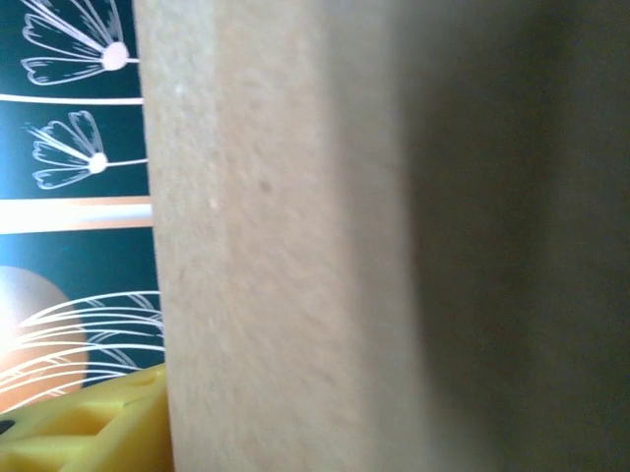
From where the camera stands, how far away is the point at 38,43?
50.2 centimetres

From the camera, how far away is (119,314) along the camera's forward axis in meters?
0.538

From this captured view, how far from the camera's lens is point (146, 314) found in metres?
0.549

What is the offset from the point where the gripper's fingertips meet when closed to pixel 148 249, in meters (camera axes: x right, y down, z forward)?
(-0.234, -0.019, 0.454)

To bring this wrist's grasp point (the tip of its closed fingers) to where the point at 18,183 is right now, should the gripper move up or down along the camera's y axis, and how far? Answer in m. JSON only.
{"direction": "up", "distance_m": 0.105}

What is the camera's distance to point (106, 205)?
53.0cm

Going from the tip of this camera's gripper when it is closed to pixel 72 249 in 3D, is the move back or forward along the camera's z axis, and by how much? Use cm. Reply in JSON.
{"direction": "forward", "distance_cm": 42.5}

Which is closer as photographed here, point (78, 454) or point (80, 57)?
point (78, 454)

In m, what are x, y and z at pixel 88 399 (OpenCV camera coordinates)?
(-0.042, 0.030, 0.071)

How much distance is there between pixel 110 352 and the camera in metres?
0.535

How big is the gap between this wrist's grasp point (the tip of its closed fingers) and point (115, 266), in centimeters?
52.0

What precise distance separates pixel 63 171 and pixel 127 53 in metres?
0.184

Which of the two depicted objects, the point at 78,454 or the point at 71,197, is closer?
the point at 78,454

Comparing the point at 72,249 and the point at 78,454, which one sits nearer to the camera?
the point at 78,454

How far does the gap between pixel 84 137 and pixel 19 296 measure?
0.225m

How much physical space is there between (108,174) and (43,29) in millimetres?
200

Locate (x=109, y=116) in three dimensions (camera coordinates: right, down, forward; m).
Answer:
(-0.279, -0.167, 0.529)

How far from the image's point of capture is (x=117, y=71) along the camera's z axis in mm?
531

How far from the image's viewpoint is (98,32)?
0.523 metres

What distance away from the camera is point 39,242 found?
1.662 ft

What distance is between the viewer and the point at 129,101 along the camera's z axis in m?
0.536

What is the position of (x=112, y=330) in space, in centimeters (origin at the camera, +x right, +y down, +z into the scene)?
(-27.8, 12.9, 53.6)

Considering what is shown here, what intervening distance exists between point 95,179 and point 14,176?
94 millimetres

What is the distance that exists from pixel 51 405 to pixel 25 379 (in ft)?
1.860
